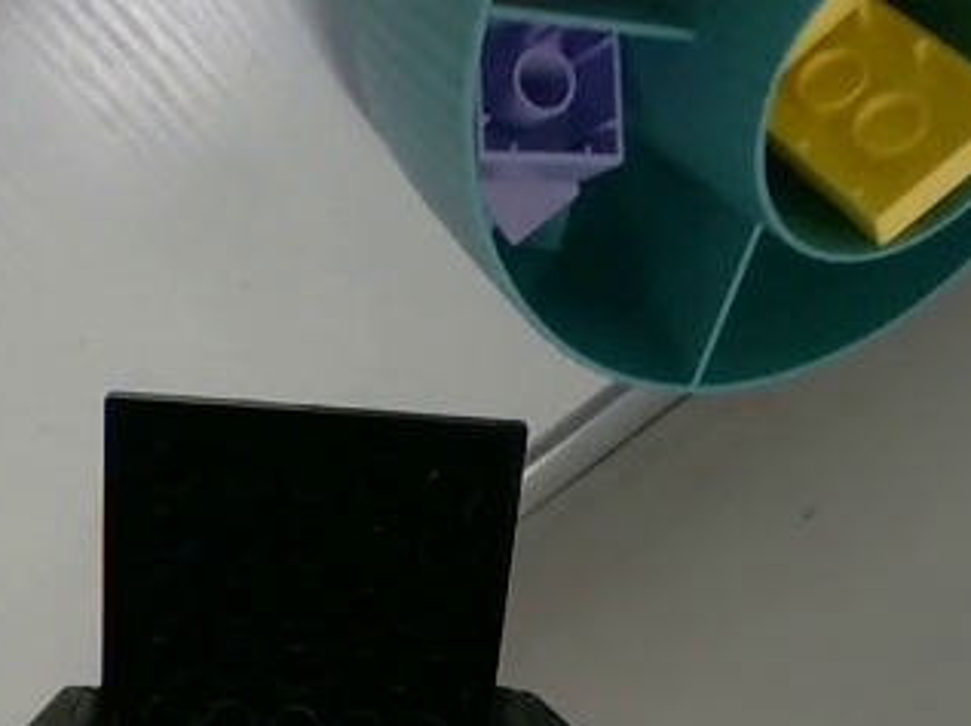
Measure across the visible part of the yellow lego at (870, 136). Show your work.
Real span: about 3.4 cm
Edge pixels: (818, 193), (952, 50)
Span in pixels = sqrt((952 - 818)^2 + (193 - 50)^2) = 196 px
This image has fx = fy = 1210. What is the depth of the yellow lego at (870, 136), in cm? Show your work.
Depth = focal length * real span / span in pixels = 1210 * 3.4 / 196 = 21.0 cm
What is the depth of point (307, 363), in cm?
34.9
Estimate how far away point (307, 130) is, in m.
0.304
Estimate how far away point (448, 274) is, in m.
0.345
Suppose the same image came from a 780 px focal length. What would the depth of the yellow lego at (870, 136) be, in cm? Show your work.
Depth = focal length * real span / span in pixels = 780 * 3.4 / 196 = 13.5 cm
